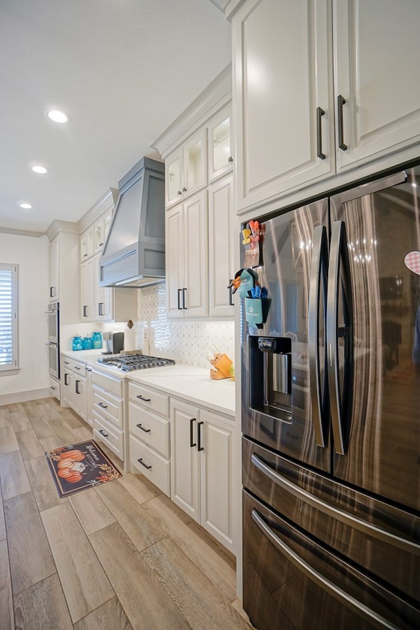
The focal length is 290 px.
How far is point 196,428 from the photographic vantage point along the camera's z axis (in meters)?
1.77

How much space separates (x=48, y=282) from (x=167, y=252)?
364cm

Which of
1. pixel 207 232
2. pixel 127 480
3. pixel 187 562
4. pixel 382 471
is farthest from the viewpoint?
pixel 127 480

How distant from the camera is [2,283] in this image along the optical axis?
4.84 m

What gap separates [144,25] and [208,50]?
365 mm

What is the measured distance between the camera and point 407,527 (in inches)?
30.9

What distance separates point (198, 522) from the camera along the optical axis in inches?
71.2

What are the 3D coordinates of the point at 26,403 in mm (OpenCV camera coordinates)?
(-3022, 1465, 4820)

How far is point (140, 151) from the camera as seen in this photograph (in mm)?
2686

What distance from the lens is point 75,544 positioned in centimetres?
184

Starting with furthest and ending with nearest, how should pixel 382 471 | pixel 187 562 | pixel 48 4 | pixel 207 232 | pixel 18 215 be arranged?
pixel 18 215
pixel 207 232
pixel 187 562
pixel 48 4
pixel 382 471

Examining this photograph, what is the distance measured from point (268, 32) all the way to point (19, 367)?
550 centimetres

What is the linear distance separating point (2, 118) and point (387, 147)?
265cm

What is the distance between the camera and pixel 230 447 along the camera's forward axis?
61.4 inches

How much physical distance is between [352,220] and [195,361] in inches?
85.4

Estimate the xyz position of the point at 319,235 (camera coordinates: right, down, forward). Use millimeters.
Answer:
(359, -261, 957)

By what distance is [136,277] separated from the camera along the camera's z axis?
2.77 m

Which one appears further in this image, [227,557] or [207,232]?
[207,232]

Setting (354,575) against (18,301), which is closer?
(354,575)

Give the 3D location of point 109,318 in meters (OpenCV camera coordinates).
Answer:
(-1.28, 0.05, 3.73)

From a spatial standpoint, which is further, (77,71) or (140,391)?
(140,391)

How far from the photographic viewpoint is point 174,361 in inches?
121

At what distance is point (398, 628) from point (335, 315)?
34.3 inches
